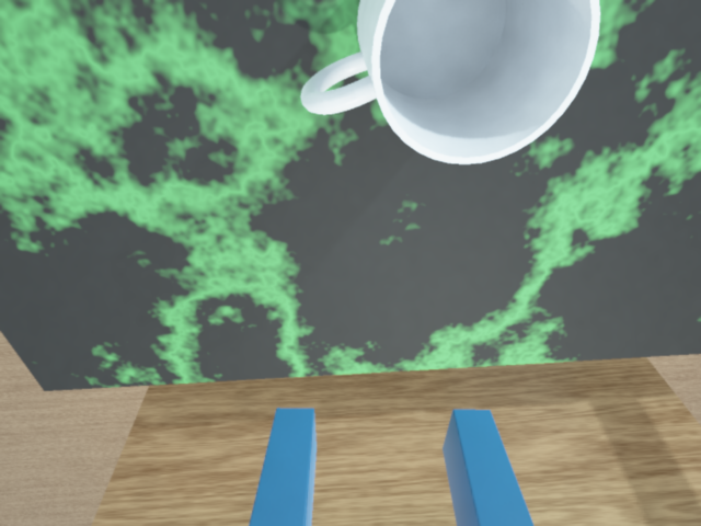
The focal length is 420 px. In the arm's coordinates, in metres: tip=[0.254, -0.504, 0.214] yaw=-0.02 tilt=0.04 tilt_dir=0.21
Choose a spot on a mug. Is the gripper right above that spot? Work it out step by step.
Mug: pixel (464, 71)
Where the gripper would land: (348, 138)
Gap right in the image ≈ 0.073 m
Gap up in the image ≈ 0.044 m
Image right, in the arm's axes = (cos(yaw), sin(yaw)) = (cos(-0.02), sin(-0.02)) = (1.000, -0.020)
Image up, in the arm's axes = (-sin(yaw), cos(yaw)) = (0.020, 1.000)
Move = gap right × image right + gap up × image up = 0.073 × (1.000, -0.020) + 0.044 × (0.020, 1.000) = (0.074, 0.043) m
New position = tip + move = (0.254, -0.504) + (0.074, 0.043) = (0.328, -0.461) m
Distance to move = √(0.074² + 0.043²) = 0.086 m
Lined up (within 0.02 m)? 0.086 ≥ 0.02, so no
